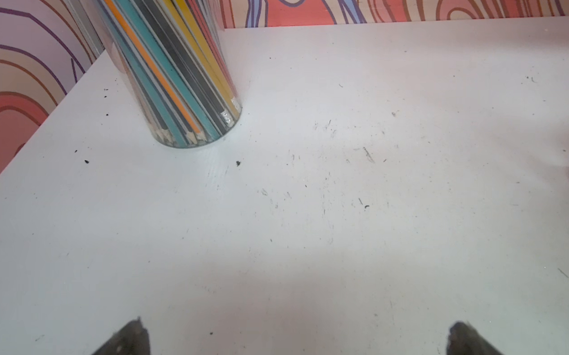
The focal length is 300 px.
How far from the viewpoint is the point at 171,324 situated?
0.573ft

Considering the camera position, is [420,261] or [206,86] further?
[206,86]

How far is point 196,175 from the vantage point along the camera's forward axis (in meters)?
0.239

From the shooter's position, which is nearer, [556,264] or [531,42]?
[556,264]

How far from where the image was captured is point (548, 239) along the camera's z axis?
18.2 centimetres

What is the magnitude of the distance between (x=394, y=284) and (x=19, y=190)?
0.951ft

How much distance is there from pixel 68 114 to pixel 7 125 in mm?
72

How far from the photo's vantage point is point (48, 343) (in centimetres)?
17.5

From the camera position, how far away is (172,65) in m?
0.209

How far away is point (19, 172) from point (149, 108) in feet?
0.422

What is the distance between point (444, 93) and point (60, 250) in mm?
330

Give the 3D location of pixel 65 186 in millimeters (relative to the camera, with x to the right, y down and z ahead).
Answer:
(-174, 6, 245)

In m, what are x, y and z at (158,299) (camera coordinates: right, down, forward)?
(-0.074, 0.068, 0.183)

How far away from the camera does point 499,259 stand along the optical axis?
0.581ft

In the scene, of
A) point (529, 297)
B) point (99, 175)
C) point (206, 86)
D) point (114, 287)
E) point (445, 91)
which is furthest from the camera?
point (445, 91)

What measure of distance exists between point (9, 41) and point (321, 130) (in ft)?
1.091

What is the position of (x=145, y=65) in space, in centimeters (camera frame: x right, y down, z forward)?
(-9.4, -7.2, 20.5)

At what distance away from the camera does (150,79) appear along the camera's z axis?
213 mm

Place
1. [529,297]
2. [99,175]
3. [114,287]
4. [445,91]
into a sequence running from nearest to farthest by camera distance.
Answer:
[529,297]
[114,287]
[99,175]
[445,91]

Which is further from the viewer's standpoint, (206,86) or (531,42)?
(531,42)

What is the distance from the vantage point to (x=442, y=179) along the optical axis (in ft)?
0.708

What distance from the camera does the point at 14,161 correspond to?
10.54 inches

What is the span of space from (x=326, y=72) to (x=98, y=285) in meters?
0.257
